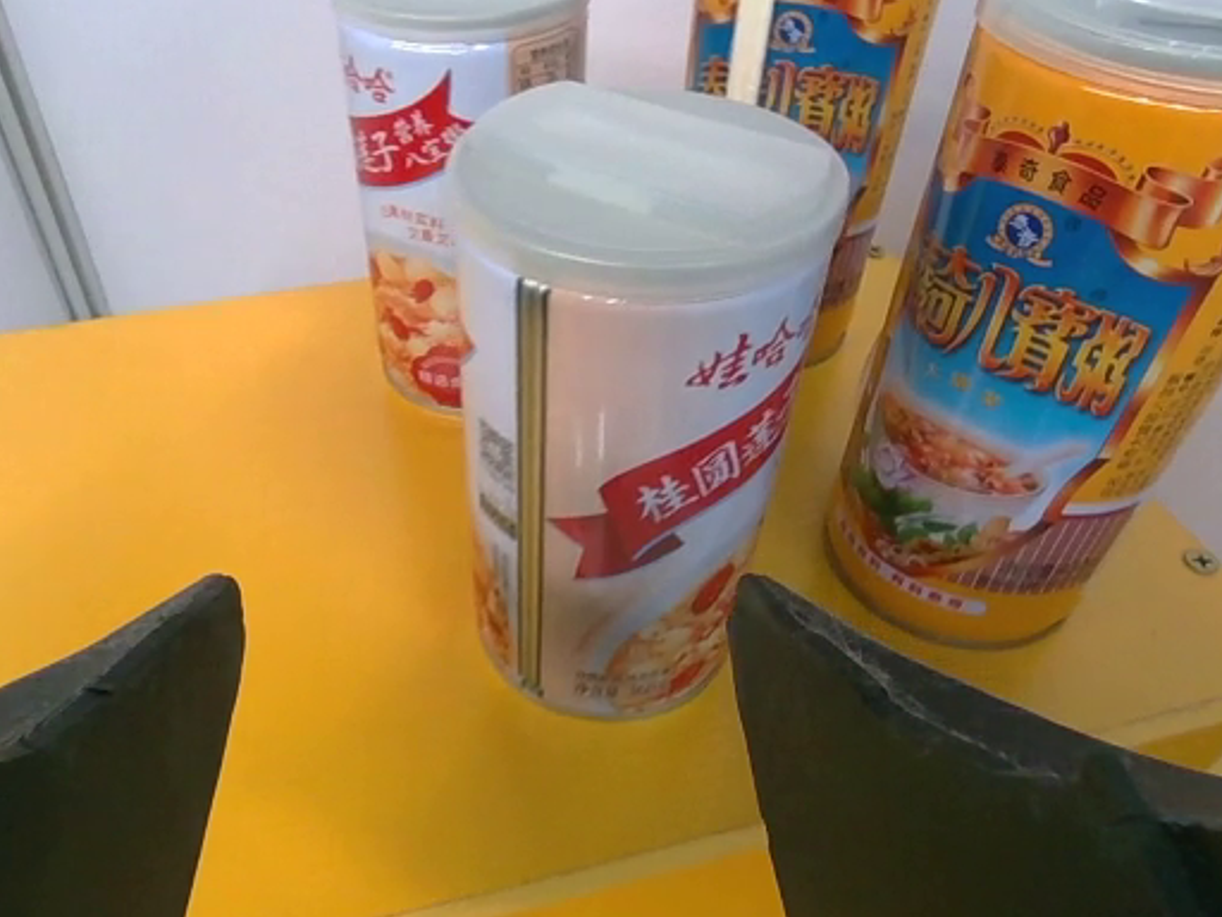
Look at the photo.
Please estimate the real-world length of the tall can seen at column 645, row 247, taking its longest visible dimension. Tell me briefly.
It's about 12.9 centimeters long.

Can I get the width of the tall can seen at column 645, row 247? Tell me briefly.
Something like 5.7 centimeters.

